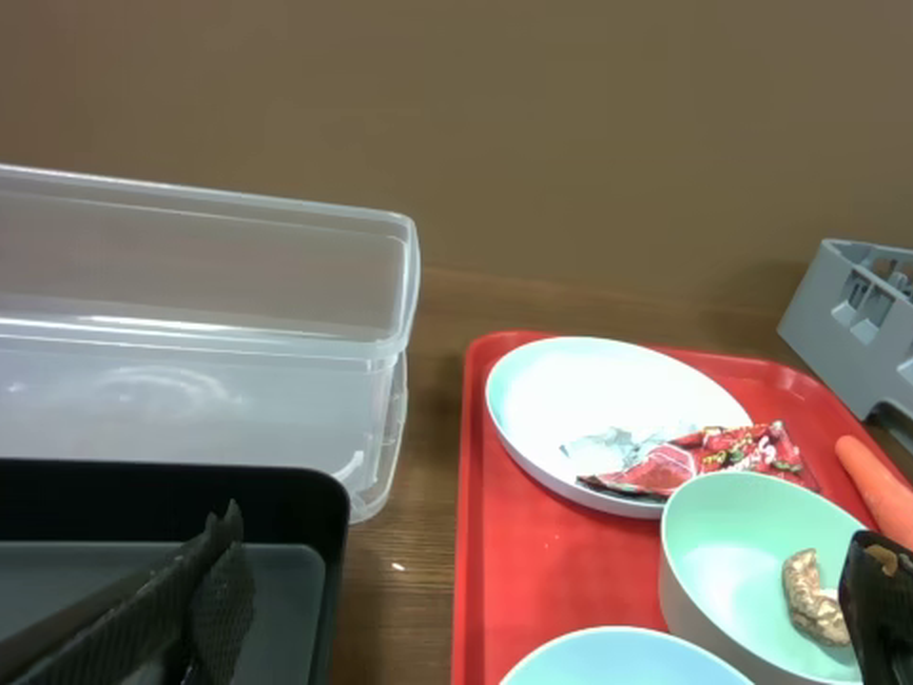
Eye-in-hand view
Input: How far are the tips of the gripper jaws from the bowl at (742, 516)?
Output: 269 mm
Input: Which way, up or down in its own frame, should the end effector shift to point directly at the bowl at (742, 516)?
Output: down
